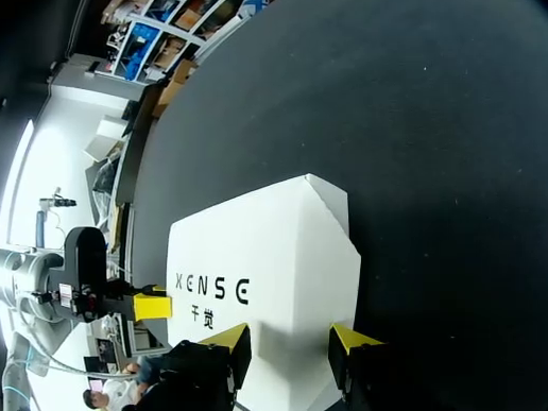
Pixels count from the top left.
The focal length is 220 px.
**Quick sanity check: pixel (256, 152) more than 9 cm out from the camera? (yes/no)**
yes

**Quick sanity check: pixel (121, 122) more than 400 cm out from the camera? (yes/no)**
no

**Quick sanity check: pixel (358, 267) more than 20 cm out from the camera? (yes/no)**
no

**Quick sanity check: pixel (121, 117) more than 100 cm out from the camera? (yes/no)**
yes

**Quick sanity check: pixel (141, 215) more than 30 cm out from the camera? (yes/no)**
yes

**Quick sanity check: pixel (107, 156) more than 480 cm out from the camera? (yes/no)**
no

